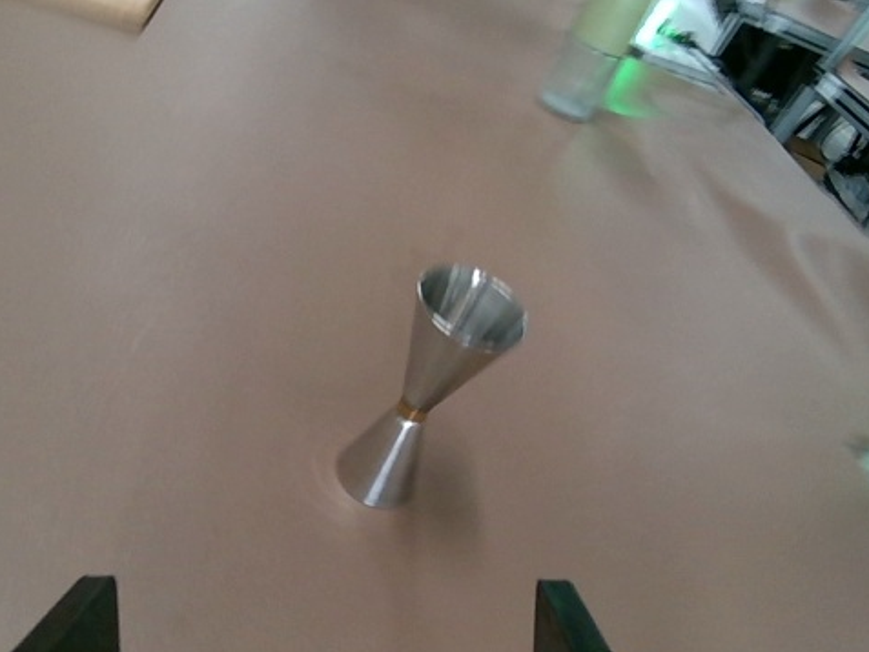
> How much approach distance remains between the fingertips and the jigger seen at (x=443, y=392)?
13.8 cm
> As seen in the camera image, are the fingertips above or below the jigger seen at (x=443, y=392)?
Below
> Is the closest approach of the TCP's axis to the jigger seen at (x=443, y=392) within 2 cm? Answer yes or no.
No
